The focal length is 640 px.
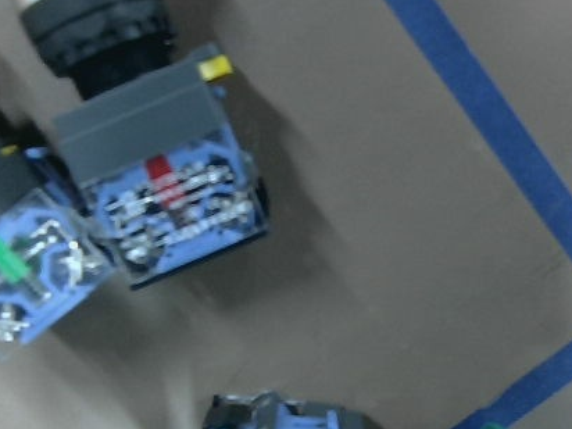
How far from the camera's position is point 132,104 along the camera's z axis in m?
0.14

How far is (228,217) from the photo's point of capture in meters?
0.14

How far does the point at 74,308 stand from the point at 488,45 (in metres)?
0.12

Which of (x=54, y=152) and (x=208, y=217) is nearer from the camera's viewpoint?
(x=208, y=217)

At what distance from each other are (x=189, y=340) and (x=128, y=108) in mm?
65

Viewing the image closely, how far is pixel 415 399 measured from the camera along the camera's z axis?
17.3 centimetres

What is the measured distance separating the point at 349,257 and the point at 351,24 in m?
0.06

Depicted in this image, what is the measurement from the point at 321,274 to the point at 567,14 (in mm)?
89

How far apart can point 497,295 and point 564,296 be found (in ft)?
0.06

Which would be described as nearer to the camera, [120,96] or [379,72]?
[120,96]

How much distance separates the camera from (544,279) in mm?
169

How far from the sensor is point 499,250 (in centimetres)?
16.8

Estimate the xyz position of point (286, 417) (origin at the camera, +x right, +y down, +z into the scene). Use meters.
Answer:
(0.000, 0.051, 0.159)

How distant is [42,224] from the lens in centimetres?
13.8

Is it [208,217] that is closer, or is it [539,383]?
[208,217]

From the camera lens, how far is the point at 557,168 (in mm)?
166

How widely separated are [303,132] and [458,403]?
0.09 meters

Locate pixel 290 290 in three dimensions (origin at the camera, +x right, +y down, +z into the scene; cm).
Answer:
(0.1, 2.0, 16.8)

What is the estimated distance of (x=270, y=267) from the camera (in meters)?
0.17

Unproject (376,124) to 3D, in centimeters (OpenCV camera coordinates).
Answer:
(2.3, -2.3, 16.3)

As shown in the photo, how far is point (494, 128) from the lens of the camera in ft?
0.54
